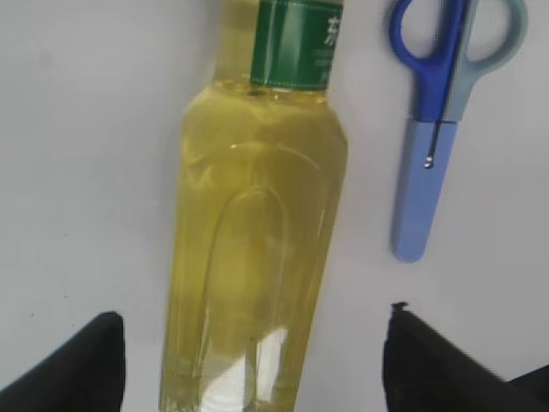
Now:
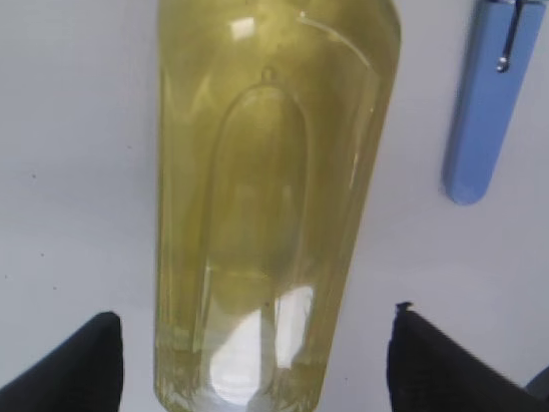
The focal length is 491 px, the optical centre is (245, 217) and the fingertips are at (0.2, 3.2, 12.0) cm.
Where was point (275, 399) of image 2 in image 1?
out of view
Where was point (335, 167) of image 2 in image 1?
[302, 239]
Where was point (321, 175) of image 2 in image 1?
[292, 245]
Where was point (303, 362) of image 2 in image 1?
[278, 386]
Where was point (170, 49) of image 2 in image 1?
[190, 155]
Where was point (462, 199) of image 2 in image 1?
[406, 259]
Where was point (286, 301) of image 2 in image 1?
[266, 337]
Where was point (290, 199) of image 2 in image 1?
[270, 263]
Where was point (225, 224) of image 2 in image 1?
[222, 280]
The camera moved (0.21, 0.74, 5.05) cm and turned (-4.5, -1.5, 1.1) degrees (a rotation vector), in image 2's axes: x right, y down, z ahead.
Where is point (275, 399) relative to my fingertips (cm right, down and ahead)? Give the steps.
Same point in image 1: out of view, so can't triangulate
Depth ≈ 16.3 cm
Right of the camera = (x − centre x) × depth / focal length = (275 − 245) × 16.3 / 491 = 1.0 cm
Down from the camera = (y − centre y) × depth / focal length = (399 − 217) × 16.3 / 491 = 6.0 cm
Offset = (right, down, depth) − fingertips = (1.0, 6.0, 16.3) − (0.2, 3.2, 12.0) = (0.8, 2.8, 4.3) cm
Between the fingers? no
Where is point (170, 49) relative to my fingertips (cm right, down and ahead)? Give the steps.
Same point in image 1: (190, 155)
Lens distortion: small
With the camera's turn undone = (190, 155) rotated by (4.5, 1.5, -1.1) degrees = (201, 117)
Shift in y = 117 − 49 = 68 px
Pixels from centre = 117 − 217 = -100 px
Depth = (focal length × move down − pixels from centre × move ahead) / shift = (491 × 0.74 − (-100) × 5.05) / 68 = (363.34 − (-505)) / 68 = 868.34 / 68 = 12.8 cm
Right of the camera = (x − centre x) × depth / focal length = (170 − 245) × 12.8 / 491 = -2.0 cm
Down from the camera = (y − centre y) × depth / focal length = (49 − 217) × 12.8 / 491 = -4.4 cm
Offset = (right, down, depth) − fingertips = (-2.0, -4.4, 12.8) − (0.2, 3.2, 12.0) = (-2.2, -7.6, 0.8) cm
Between the fingers? no
